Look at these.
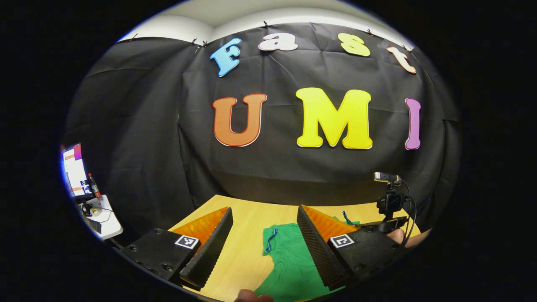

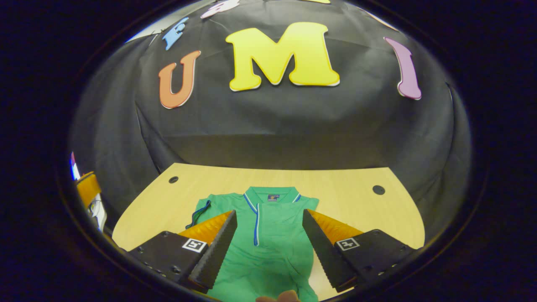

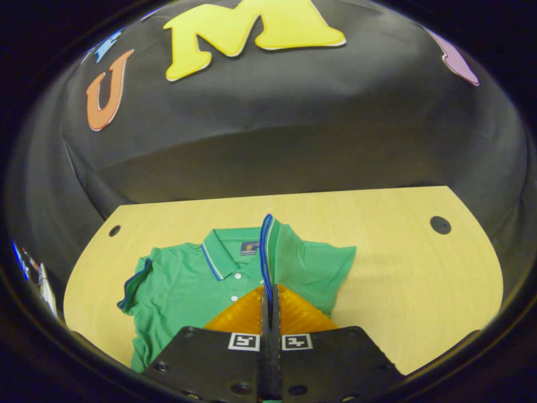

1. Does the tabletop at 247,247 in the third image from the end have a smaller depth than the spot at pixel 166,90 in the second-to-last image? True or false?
true
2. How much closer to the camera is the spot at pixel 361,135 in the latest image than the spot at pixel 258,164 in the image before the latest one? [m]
0.268 m
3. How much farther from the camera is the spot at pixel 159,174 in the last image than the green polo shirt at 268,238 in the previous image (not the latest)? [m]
0.133 m
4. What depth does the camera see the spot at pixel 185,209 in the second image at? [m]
0.358 m
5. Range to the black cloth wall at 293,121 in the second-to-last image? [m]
0.413 m
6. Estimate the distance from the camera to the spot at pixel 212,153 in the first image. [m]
0.639 m
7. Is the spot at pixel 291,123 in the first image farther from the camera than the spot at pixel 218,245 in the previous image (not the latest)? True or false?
true
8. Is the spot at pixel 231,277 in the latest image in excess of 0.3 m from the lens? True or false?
false
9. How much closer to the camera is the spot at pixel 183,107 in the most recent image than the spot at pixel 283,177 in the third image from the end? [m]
0.291 m
